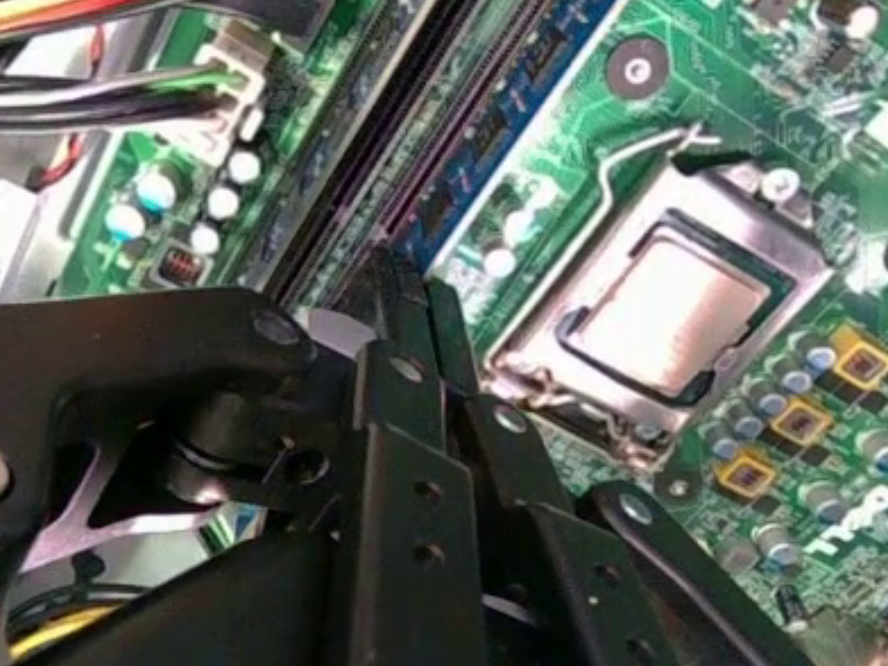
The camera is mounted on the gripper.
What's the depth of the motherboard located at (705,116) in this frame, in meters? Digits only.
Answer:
0.174
